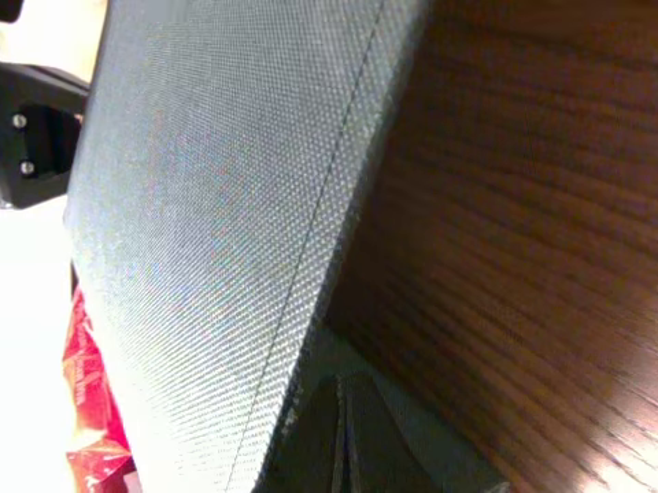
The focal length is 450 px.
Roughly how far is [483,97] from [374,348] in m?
0.092

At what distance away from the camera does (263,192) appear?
3.37 inches

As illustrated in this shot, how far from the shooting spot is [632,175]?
3.68 inches

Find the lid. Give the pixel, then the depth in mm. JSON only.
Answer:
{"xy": [220, 206], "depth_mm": 97}

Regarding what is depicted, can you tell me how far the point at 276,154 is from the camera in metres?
0.085

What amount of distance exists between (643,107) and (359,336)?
0.373ft

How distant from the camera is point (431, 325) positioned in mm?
140

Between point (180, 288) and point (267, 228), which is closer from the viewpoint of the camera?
point (267, 228)

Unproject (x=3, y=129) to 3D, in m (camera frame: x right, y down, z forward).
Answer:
(-0.145, -0.052, 0.200)

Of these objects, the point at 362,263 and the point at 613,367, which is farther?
the point at 362,263

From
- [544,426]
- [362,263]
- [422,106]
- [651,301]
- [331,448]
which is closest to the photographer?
[331,448]

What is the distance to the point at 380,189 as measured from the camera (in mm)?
156

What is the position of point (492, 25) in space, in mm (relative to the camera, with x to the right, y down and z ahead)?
(44, -60, 118)

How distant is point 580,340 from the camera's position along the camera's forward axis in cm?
10.4

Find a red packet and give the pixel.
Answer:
[89,384]

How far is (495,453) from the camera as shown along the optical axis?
12.4cm

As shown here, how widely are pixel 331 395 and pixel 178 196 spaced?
62 mm

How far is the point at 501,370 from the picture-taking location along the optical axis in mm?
122

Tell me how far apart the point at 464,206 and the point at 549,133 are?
1.19 inches
